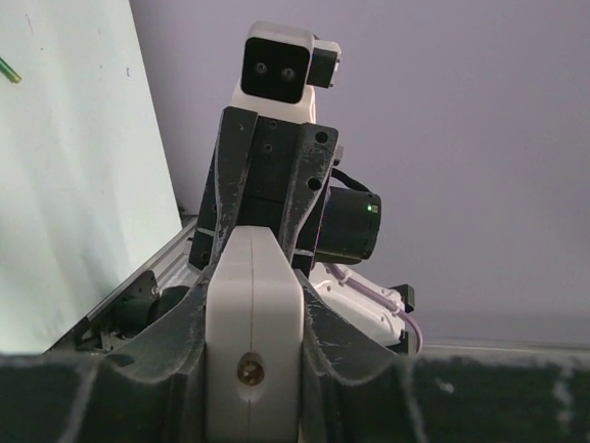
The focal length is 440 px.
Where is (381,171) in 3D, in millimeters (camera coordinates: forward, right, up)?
(817, 157, 92)

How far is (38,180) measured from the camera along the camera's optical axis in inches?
20.97

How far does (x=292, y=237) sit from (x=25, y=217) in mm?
439

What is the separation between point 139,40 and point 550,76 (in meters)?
0.708

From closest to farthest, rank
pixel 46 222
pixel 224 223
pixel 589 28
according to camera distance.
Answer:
pixel 224 223
pixel 46 222
pixel 589 28

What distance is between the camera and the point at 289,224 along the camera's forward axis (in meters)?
0.227

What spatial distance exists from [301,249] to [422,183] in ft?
1.961

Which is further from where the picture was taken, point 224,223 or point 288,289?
point 224,223

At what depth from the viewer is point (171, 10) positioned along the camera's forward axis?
778 millimetres

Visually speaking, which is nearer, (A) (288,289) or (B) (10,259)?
(A) (288,289)

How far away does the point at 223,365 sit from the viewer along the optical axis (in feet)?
0.277

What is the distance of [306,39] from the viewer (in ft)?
0.895

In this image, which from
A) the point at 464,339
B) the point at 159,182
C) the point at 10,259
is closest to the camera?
the point at 10,259

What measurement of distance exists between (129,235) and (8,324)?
0.256 m

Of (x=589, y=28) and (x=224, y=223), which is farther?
(x=589, y=28)

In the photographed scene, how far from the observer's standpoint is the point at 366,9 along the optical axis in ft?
2.362

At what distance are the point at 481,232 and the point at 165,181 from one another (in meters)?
0.596

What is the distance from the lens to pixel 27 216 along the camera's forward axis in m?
0.515

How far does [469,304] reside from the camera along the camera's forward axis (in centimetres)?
88.8

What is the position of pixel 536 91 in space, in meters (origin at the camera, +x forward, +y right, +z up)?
(0.718, 0.379, 0.205)

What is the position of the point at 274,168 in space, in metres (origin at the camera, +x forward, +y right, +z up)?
(0.274, -0.013, 0.033)

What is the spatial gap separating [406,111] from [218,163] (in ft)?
1.942

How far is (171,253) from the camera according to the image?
84.1cm
